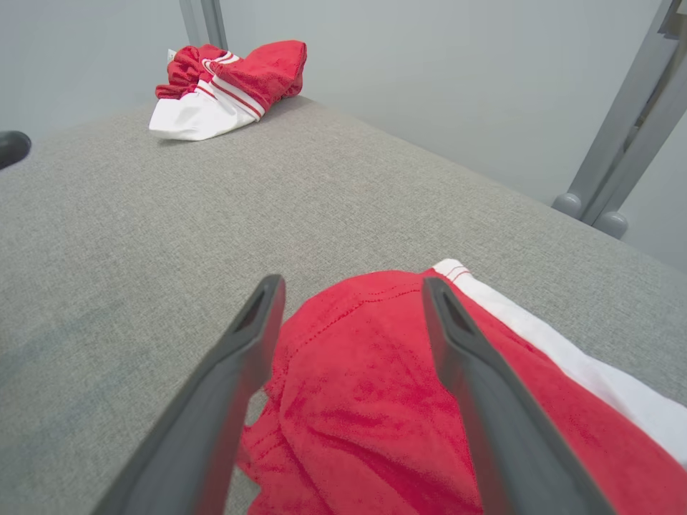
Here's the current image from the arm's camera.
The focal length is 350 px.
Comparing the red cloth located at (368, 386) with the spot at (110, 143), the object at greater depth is the spot at (110, 143).
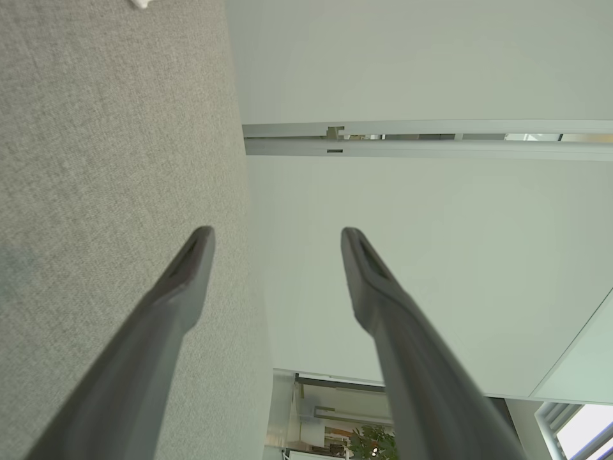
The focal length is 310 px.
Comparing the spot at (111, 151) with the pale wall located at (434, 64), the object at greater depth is the pale wall located at (434, 64).
